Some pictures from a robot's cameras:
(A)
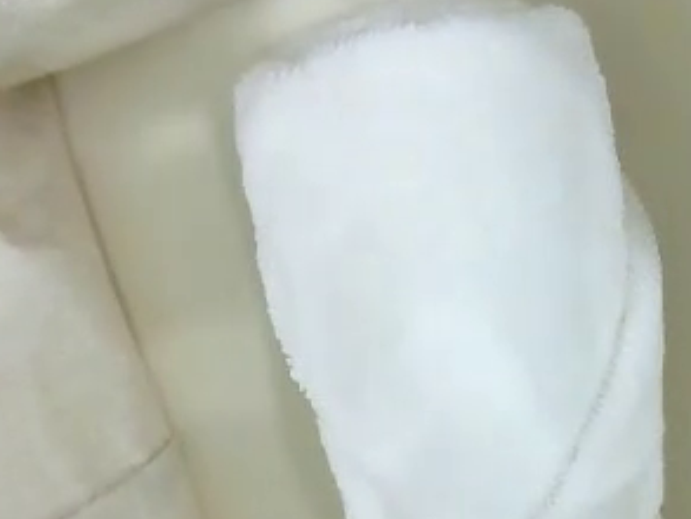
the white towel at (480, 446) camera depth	0.148 m.
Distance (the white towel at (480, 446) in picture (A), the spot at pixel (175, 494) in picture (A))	0.136 m.
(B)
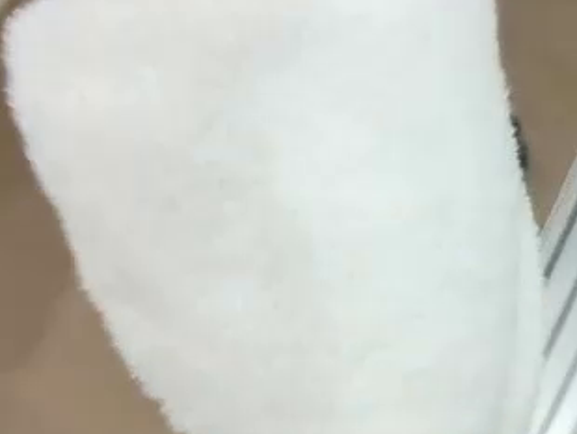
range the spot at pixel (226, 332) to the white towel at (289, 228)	0.018 m.
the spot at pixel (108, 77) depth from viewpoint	0.077 m.
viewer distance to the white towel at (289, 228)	0.079 m.
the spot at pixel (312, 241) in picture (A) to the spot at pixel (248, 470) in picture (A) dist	0.128 m.
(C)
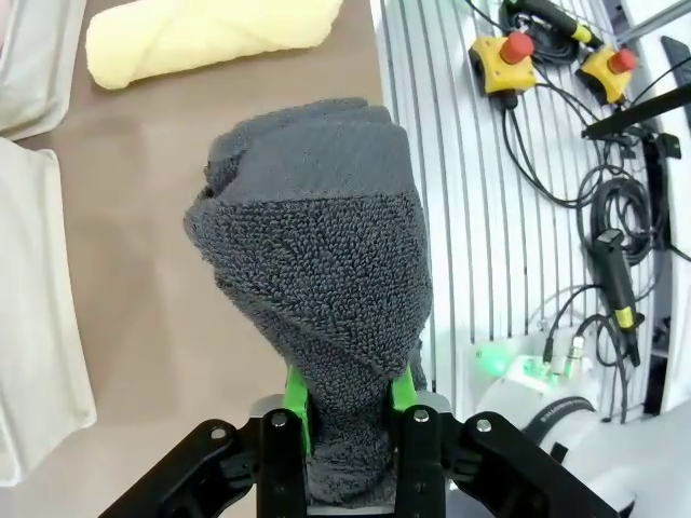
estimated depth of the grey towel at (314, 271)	0.100 m.
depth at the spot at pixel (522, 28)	0.498 m.
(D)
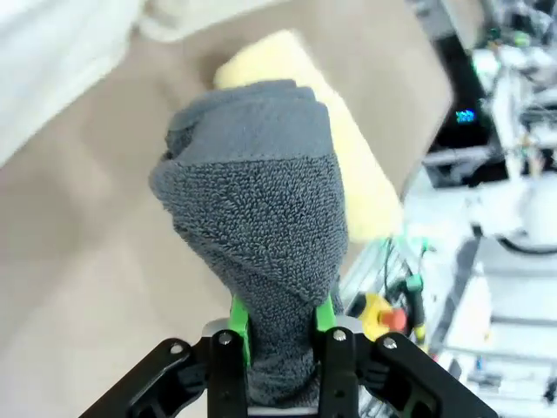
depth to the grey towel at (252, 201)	0.100 m.
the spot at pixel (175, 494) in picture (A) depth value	0.254 m.
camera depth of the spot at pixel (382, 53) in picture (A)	0.142 m.
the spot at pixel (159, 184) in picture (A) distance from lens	0.245 m.
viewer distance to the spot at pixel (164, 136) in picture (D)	0.248 m.
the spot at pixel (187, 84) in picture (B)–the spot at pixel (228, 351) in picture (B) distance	0.035 m.
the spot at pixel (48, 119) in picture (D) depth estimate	0.188 m.
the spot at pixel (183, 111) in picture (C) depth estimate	0.323 m.
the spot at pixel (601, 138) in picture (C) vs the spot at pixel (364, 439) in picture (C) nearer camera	The spot at pixel (364, 439) in picture (C).
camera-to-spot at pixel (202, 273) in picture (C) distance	0.331 m.
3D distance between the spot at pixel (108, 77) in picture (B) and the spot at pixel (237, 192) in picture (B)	0.021 m.
